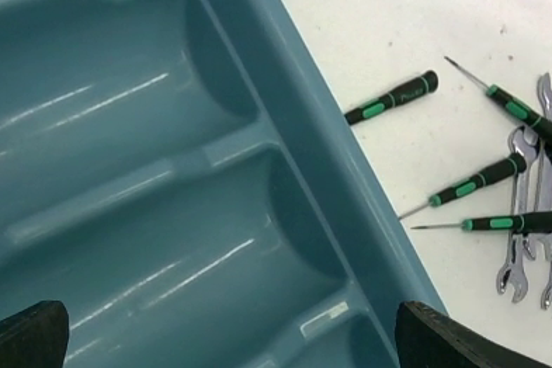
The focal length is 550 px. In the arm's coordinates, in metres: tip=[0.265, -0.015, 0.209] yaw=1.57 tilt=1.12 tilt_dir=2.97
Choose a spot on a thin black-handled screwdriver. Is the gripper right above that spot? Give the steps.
Thin black-handled screwdriver: pixel (548, 131)
Spot straight below the gripper: (134, 342)
Error right in the image ≈ 0.352 m
Error up in the image ≈ 0.186 m
Image right, in the arm's axes = (cos(yaw), sin(yaw)) = (cos(1.57), sin(1.57)) = (0.001, 1.000)
Image up, in the arm's axes = (-sin(yaw), cos(yaw)) = (-1.000, 0.001)
Move = error right · image right + error up · image up = 0.352 · (0.001, 1.000) + 0.186 · (-1.000, 0.001) = (-0.186, 0.352) m
Target = tip + move = (0.265, -0.015) + (-0.186, 0.352) = (0.079, 0.337) m
Distance to move = √((-0.186)² + 0.352²) = 0.398 m
Lined up (within 0.02 m)? 0.398 ≥ 0.02, so no
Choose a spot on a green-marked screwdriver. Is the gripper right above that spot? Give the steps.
Green-marked screwdriver: pixel (535, 222)
Spot straight below the gripper: (134, 342)
Error right in the image ≈ 0.326 m
Error up in the image ≈ 0.101 m
Image right, in the arm's axes = (cos(yaw), sin(yaw)) = (cos(1.57), sin(1.57)) = (0.001, 1.000)
Image up, in the arm's axes = (-sin(yaw), cos(yaw)) = (-1.000, 0.001)
Move = error right · image right + error up · image up = 0.326 · (0.001, 1.000) + 0.101 · (-1.000, 0.001) = (-0.101, 0.326) m
Target = tip + move = (0.265, -0.015) + (-0.101, 0.326) = (0.164, 0.311) m
Distance to move = √((-0.101)² + 0.326²) = 0.341 m
Lined up (within 0.02 m)? 0.341 ≥ 0.02, so no
